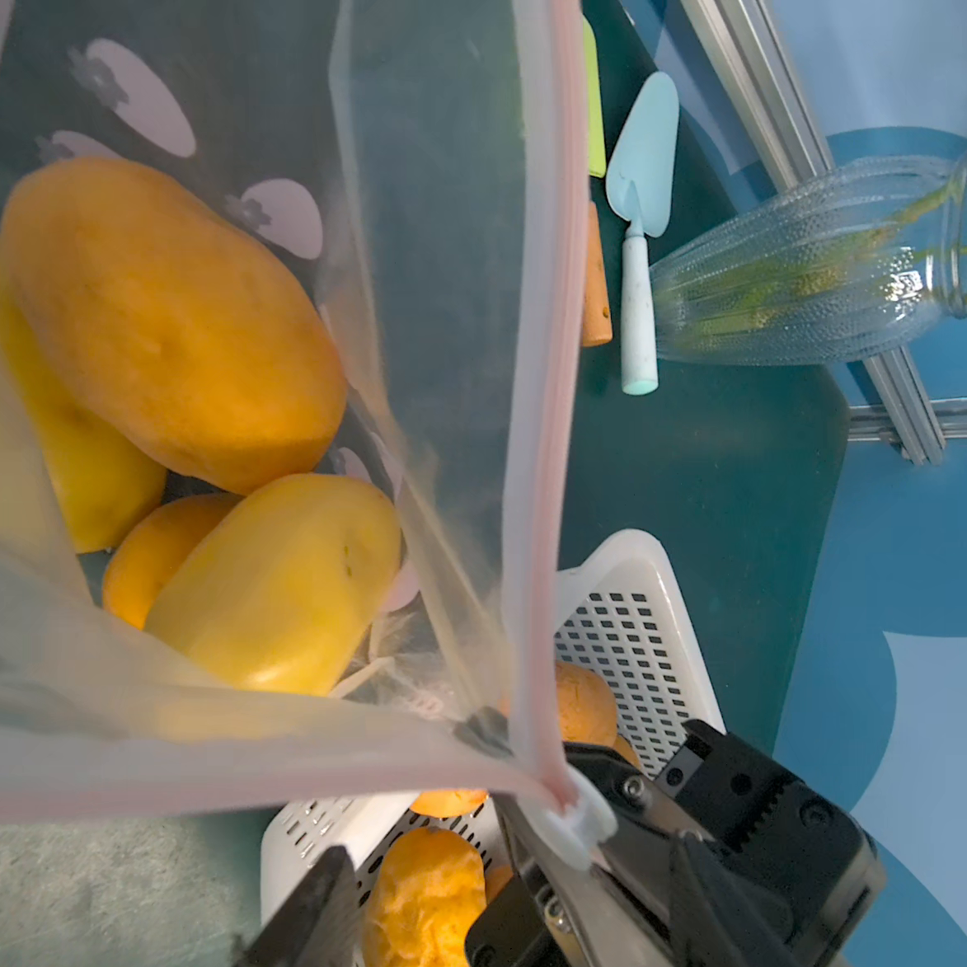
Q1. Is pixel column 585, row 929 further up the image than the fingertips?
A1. no

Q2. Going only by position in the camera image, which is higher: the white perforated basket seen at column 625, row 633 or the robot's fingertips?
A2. the white perforated basket seen at column 625, row 633

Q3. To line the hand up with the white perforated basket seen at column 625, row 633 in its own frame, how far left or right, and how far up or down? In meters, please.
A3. 0.066 meters to the right, 0.110 meters down

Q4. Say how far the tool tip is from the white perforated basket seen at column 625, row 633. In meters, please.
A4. 0.238 meters

